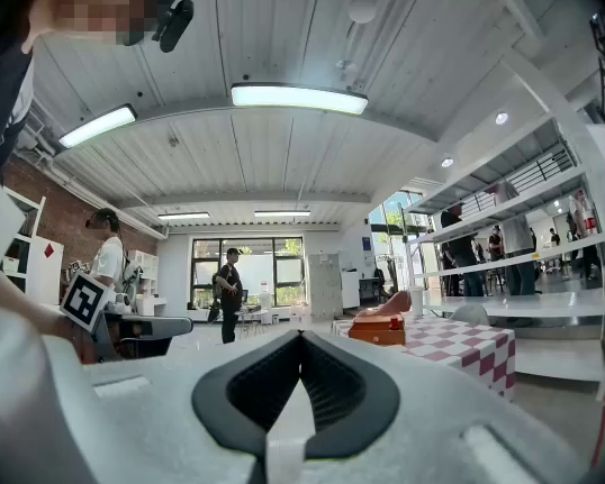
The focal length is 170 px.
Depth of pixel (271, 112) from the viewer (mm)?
about 1467 mm

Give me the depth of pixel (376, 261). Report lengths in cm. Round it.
about 547 cm

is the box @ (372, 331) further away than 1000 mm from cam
no

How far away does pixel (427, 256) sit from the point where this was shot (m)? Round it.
about 6.21 m

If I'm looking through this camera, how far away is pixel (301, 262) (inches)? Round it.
about 209 in

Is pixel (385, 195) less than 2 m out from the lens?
no

